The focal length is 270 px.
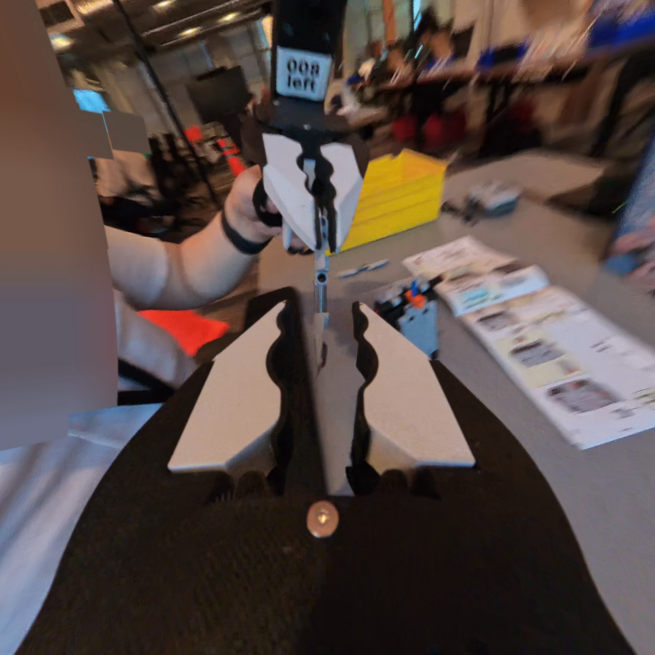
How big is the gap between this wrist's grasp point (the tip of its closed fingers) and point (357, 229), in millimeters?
457

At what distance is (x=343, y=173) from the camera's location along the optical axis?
0.174 metres

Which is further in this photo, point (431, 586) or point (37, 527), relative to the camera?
point (37, 527)

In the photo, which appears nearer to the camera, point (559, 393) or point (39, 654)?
point (39, 654)

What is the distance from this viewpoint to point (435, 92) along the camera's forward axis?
293.7cm

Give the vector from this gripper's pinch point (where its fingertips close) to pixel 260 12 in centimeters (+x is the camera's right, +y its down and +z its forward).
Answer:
(-121.4, -567.6, 480.4)

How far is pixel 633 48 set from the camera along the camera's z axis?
143.8 centimetres

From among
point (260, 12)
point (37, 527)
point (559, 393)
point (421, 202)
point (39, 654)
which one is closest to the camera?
point (39, 654)

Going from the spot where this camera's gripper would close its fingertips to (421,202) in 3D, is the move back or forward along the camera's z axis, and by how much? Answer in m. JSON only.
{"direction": "forward", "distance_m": 0.398}

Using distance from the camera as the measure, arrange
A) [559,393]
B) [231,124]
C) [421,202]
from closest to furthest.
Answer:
1. [559,393]
2. [421,202]
3. [231,124]

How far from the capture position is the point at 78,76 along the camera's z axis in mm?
4774

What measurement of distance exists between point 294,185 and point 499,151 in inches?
132.28

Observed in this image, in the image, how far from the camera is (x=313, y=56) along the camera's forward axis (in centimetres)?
19.5

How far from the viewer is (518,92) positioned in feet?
9.761

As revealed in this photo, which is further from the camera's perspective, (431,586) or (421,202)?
(421,202)

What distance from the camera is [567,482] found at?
0.705ft

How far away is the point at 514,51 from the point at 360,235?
104.92 inches

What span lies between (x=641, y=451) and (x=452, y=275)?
279 millimetres

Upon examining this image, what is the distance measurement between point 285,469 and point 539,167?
0.831 meters

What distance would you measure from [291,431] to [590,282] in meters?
0.416

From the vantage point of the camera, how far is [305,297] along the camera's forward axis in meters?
0.506

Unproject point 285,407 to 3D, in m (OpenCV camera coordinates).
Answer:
(-0.012, 0.023, 0.077)

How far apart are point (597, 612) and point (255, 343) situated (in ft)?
0.325

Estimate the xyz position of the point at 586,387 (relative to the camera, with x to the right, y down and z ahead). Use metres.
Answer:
(0.246, 0.057, 0.261)

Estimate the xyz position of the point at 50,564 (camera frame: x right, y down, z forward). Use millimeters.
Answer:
(-186, 159, 185)

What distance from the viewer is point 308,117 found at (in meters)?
0.206

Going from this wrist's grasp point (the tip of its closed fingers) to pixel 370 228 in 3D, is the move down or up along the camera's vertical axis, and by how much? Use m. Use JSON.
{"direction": "up", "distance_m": 0.191}
